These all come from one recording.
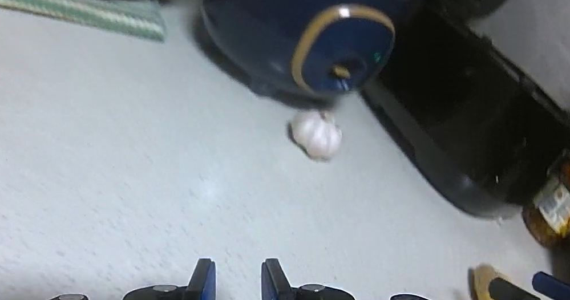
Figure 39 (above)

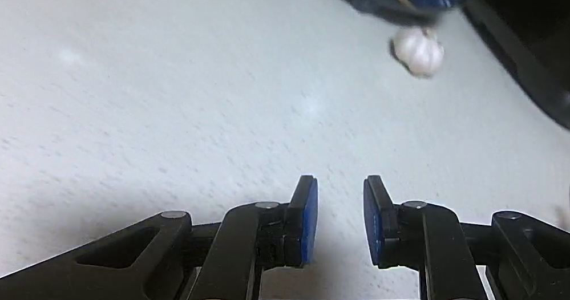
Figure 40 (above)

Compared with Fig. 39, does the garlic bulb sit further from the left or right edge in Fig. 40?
left
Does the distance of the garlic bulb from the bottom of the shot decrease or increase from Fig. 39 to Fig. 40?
increase
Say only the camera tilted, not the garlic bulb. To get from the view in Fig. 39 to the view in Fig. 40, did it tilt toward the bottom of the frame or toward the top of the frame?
toward the bottom of the frame
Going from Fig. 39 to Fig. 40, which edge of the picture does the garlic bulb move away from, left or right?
left
